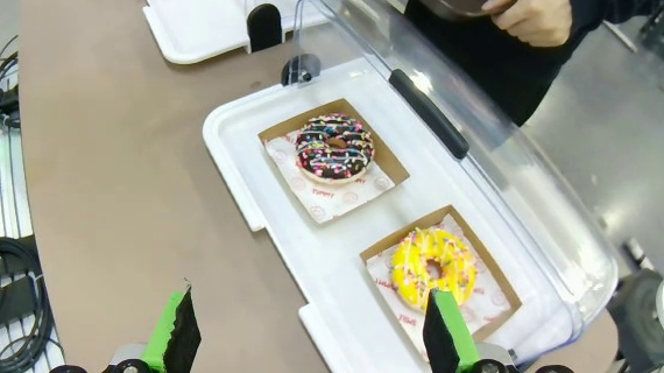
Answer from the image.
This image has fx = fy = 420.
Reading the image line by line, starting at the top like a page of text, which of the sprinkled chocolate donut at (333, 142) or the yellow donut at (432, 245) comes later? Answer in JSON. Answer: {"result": "the yellow donut"}
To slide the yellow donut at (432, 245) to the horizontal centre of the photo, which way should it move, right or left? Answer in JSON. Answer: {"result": "left"}
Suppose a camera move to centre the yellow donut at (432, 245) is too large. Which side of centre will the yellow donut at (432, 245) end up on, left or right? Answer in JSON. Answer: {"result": "left"}
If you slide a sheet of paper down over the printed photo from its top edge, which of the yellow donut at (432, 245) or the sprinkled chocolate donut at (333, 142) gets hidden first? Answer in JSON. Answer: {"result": "the sprinkled chocolate donut"}
